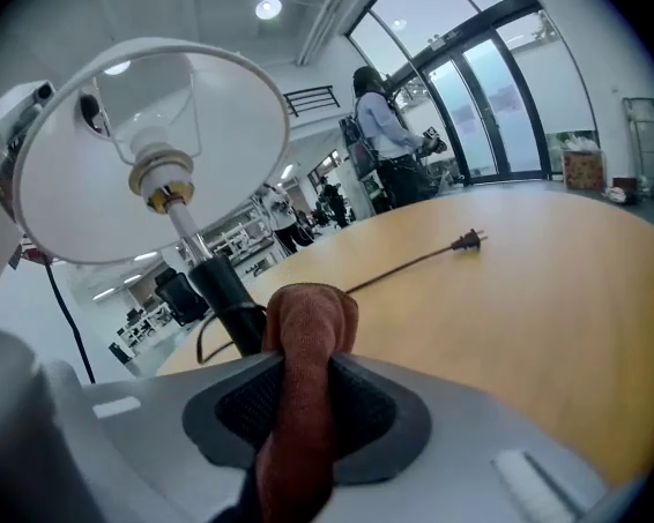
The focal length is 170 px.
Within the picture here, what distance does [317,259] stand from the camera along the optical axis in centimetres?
49.6

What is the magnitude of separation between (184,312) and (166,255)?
147.2 centimetres

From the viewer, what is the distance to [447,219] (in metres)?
0.325

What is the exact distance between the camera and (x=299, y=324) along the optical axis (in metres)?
0.105

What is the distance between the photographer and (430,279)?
20.0 centimetres

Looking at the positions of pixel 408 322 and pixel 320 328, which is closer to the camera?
pixel 320 328

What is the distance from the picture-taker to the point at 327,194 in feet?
15.040

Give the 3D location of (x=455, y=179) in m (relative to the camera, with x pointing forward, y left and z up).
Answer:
(2.850, -2.524, 1.604)

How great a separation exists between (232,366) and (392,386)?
0.251 ft

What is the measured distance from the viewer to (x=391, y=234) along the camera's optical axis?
1.334ft

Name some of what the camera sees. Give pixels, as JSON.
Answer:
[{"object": "black cord", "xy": [407, 266]}]

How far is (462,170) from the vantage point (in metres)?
2.655

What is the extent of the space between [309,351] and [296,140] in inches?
168.97

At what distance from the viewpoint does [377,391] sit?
0.062 m

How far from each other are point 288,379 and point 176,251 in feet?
12.530

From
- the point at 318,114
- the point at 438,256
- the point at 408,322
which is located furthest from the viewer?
the point at 318,114

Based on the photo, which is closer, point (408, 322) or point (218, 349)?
point (408, 322)

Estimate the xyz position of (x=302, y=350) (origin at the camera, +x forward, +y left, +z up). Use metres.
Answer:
(0.096, 0.014, -0.053)
